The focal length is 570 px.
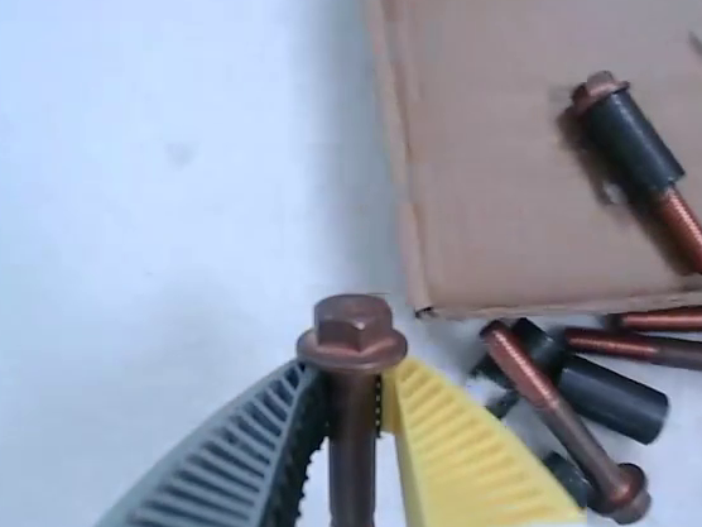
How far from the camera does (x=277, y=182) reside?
0.746 ft

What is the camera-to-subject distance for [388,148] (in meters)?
0.213

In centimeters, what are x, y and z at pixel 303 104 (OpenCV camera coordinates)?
(-1.9, -6.4, 23.2)

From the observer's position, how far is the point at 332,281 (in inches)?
8.57

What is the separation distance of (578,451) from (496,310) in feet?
0.172

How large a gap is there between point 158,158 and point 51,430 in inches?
4.44

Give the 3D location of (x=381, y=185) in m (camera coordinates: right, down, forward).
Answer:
(0.012, -0.030, 0.222)

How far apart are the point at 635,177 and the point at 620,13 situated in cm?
6.9

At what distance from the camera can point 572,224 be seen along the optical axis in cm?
20.5

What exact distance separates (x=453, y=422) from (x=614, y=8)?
0.187m

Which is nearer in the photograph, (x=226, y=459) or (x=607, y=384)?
(x=226, y=459)

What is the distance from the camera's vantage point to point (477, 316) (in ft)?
0.648

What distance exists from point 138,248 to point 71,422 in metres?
0.070

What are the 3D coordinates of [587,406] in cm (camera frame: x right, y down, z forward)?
(7.9, 4.8, 18.9)

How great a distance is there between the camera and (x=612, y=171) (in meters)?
0.206

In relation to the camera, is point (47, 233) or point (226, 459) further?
point (47, 233)

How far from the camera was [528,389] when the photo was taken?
0.188 meters

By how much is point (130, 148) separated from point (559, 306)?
0.589ft

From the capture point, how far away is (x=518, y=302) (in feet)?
0.662

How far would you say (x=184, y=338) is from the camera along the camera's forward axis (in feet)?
0.723

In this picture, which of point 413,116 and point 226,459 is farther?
point 413,116
